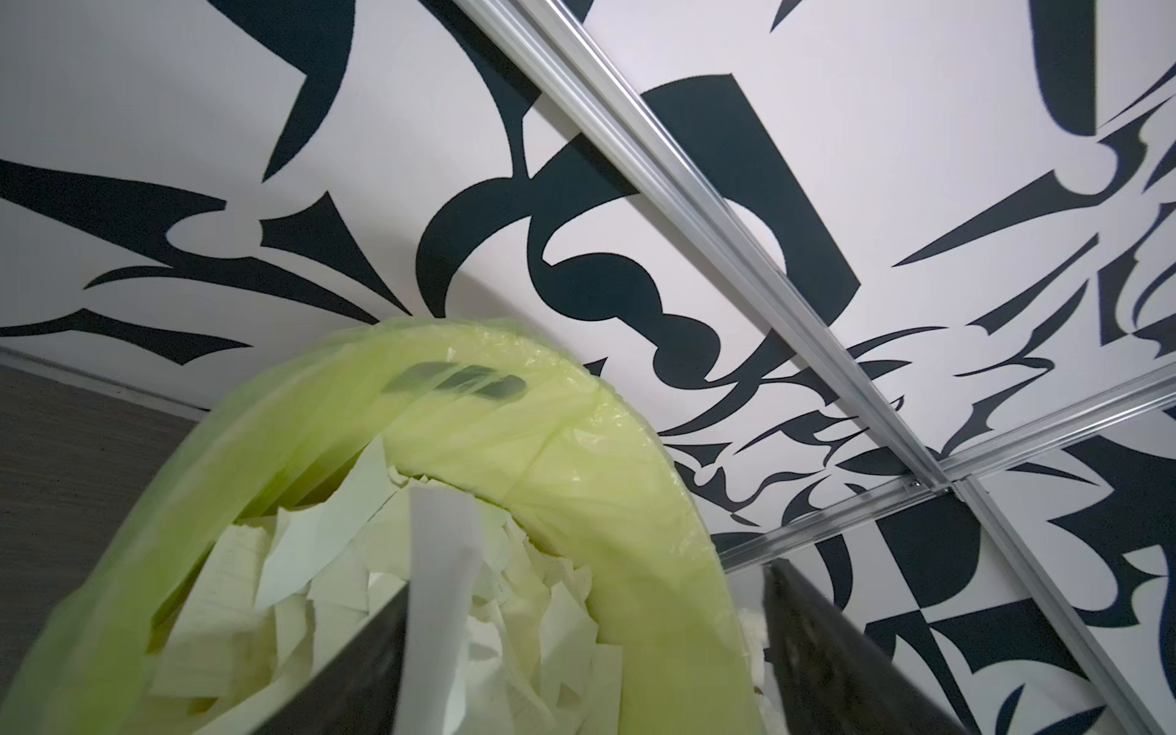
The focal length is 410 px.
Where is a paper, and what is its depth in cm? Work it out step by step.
Position in the image: (198, 656)
Opposite edges: (185, 601), (253, 632)
Span in pixels = sqrt((253 - 185)^2 + (632 - 601)^2) = 75 px
Physical span ≈ 2.7 cm
Depth = focal length * physical span / span in pixels = 410 * 2.7 / 75 = 14.8 cm
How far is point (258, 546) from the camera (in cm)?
17.0
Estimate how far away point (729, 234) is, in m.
0.296
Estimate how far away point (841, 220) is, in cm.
32.4
